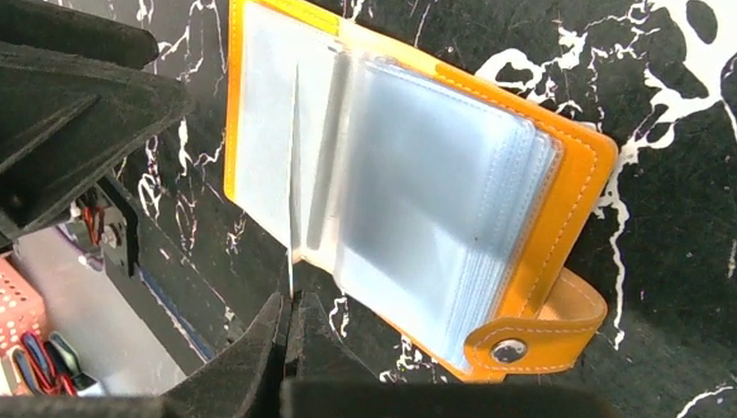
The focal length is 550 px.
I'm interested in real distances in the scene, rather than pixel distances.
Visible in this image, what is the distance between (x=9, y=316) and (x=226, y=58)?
647 mm

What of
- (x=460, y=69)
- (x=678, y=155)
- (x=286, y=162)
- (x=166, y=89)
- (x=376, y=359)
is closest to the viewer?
(x=678, y=155)

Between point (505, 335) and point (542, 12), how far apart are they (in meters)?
0.09

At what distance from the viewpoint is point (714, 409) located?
5.90 inches

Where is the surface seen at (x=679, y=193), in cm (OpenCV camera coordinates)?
(7.5, -0.4, 14.0)

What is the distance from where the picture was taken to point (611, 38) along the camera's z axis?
0.14 metres

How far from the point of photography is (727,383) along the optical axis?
0.14m

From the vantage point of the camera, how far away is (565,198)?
5.99 inches

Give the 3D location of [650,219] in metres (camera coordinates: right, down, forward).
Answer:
(0.071, 0.003, 0.146)

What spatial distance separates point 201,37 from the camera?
0.843 ft

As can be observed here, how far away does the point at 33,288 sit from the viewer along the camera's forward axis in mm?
747

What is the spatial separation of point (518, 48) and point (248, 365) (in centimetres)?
11.4

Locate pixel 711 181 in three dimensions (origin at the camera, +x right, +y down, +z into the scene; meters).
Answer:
(0.079, -0.006, 0.135)

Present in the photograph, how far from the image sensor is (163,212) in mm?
349

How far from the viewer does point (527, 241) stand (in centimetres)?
16.1

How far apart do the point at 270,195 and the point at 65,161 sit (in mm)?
83

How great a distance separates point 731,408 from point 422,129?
0.11 meters

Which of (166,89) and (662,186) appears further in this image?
(166,89)

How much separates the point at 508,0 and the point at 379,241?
0.298 feet

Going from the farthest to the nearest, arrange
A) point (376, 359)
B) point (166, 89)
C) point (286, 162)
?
point (376, 359) → point (286, 162) → point (166, 89)

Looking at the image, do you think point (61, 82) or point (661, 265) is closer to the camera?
point (661, 265)

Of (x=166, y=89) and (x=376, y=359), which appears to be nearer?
(x=166, y=89)

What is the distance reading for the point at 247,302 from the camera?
308mm
